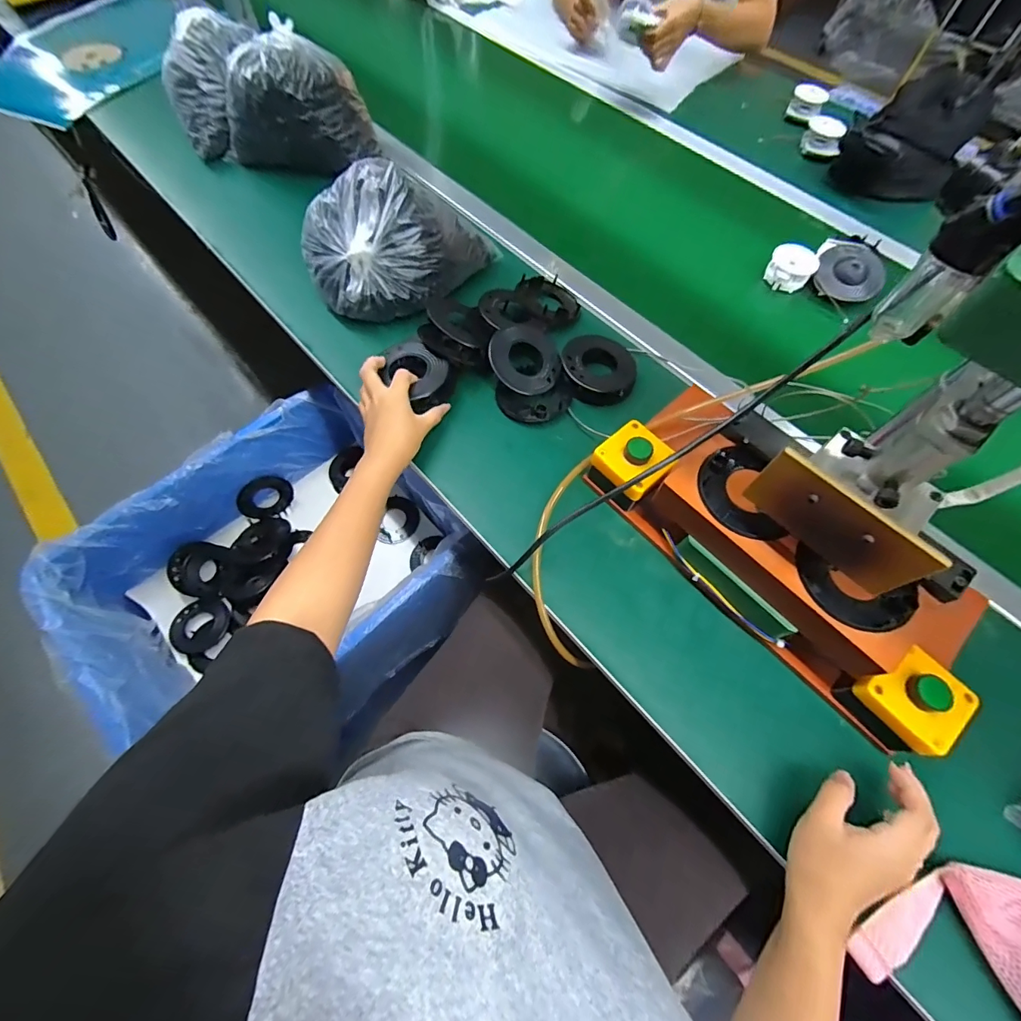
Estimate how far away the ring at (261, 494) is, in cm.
83.3
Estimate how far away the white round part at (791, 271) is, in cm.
65.3
